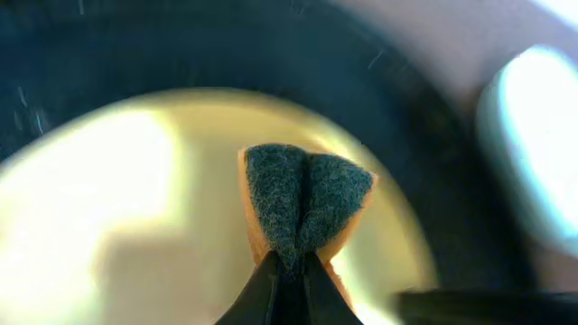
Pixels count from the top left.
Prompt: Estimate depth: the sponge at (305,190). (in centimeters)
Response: 10 centimeters

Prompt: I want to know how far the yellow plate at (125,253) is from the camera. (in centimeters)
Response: 11 centimeters

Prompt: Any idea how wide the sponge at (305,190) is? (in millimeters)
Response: 39 millimeters

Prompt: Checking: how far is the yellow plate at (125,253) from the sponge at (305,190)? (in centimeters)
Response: 7 centimeters

